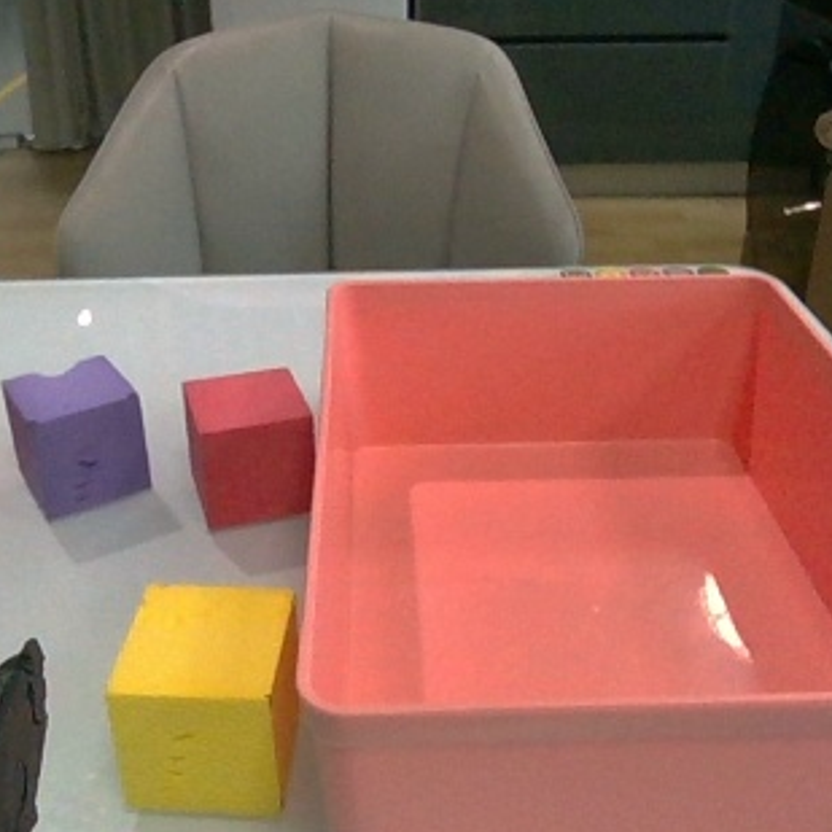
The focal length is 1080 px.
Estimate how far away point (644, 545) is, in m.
0.553
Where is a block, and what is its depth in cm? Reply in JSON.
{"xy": [200, 685], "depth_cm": 38.1}
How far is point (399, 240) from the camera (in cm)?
108.2
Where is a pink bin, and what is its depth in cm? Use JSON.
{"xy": [647, 577], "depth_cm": 53.1}
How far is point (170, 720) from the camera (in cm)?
38.4
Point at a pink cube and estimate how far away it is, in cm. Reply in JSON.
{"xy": [246, 421], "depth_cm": 54.9}
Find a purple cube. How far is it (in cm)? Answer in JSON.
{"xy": [79, 440], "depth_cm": 56.8}
